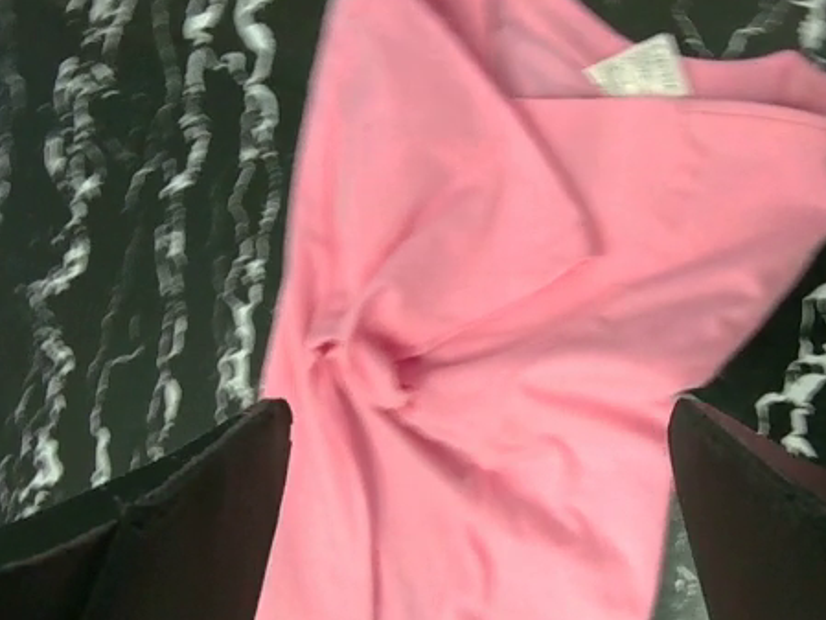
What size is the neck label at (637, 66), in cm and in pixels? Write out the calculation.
True span: about 4.2 cm
Opposite edges: (593, 66), (681, 66)
Span in pixels = 681 - 593 = 88 px
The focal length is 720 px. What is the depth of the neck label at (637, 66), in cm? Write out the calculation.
Depth = focal length * true span / span in pixels = 720 * 4.2 / 88 = 34.4 cm
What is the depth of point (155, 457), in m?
0.473
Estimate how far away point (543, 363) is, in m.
0.370
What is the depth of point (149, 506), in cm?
9.0
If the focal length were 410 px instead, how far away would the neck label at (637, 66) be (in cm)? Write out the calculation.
Depth = focal length * true span / span in pixels = 410 * 4.2 / 88 = 19.6 cm
